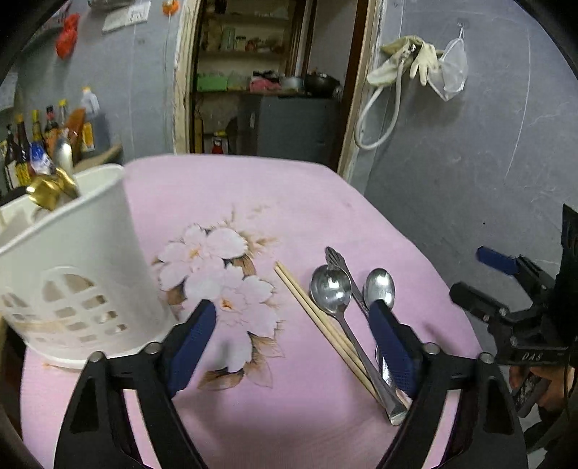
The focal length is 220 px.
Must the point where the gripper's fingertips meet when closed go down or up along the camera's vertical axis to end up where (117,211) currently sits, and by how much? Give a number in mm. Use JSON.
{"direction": "up", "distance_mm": 49}

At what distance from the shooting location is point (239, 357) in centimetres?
14.3

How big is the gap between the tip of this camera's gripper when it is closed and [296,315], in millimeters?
62

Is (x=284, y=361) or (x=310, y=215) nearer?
(x=284, y=361)

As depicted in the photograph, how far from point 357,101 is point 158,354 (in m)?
1.01

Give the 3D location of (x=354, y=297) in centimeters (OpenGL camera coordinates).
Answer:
(6.2, -5.2, -20.3)

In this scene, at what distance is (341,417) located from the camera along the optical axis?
116 mm

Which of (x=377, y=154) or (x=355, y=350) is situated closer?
(x=355, y=350)

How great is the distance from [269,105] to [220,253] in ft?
3.39

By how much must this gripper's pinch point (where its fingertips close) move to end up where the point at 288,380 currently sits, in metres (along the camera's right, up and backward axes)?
(-0.001, -0.064, -0.007)

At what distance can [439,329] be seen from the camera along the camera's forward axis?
0.568 ft

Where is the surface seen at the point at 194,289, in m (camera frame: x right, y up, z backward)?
(-0.085, -0.042, -0.183)

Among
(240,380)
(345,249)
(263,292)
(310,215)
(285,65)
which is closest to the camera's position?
(240,380)

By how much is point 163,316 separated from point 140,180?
0.30m

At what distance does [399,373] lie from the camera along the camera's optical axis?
0.221ft

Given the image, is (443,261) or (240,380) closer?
(240,380)

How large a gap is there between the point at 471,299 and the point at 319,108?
49.36 inches

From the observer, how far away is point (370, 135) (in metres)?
0.86

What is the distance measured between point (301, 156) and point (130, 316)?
127.6 centimetres

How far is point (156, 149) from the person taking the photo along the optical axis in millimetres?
632

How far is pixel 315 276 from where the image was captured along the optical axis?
0.19 metres

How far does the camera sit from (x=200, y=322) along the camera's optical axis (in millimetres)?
88

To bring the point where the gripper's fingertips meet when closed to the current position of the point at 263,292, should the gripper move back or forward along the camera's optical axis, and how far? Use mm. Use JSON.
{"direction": "forward", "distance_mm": 68}

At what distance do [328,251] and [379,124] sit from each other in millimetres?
870

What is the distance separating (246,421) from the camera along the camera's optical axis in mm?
107

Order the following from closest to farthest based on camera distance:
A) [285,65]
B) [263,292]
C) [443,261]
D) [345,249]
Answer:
[263,292], [345,249], [443,261], [285,65]

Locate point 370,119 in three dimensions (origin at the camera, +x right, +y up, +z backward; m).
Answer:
(0.346, 0.538, -0.811)
